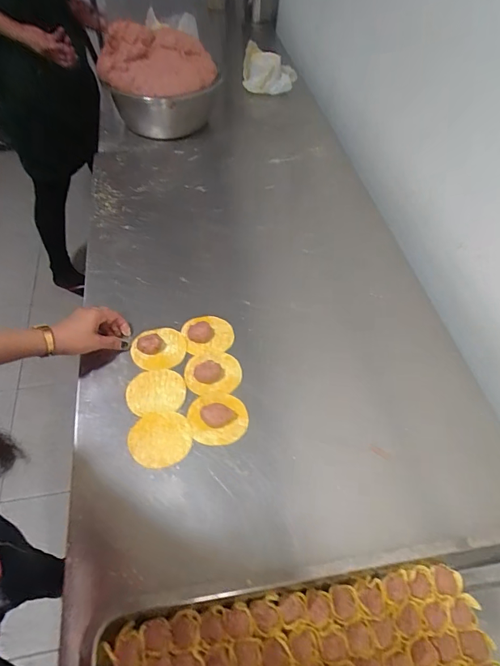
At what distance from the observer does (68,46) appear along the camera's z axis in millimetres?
1187

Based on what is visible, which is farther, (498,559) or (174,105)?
(174,105)

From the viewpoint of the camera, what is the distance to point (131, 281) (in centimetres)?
75.0

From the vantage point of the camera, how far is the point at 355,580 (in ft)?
1.513

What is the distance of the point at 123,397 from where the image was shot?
618 millimetres

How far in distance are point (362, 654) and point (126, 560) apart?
0.890ft

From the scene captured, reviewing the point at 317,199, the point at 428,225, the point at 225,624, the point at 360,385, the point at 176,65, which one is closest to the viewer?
the point at 225,624

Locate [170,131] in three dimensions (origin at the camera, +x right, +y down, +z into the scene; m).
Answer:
(-0.195, -0.496, 1.030)

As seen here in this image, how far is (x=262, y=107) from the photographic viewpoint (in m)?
1.201

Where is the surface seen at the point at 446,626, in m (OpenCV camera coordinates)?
(0.205, 0.307, 0.438)

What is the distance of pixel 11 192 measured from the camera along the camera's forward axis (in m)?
1.544

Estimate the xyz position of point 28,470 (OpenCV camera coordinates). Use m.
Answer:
(-0.670, 0.418, 1.270)

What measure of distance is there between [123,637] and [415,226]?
1331mm

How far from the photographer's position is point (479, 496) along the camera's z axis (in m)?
0.529

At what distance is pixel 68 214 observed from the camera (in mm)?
1534

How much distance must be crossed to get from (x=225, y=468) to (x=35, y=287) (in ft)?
4.864

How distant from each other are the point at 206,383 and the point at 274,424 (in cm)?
11.8

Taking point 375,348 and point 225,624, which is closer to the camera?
point 225,624

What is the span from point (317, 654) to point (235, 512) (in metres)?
0.166

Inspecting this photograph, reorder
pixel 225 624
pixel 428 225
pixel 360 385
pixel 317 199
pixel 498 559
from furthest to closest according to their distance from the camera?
pixel 428 225
pixel 317 199
pixel 360 385
pixel 498 559
pixel 225 624

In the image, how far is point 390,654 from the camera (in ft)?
1.389

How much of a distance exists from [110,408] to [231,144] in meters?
0.825

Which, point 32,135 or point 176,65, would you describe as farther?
point 32,135
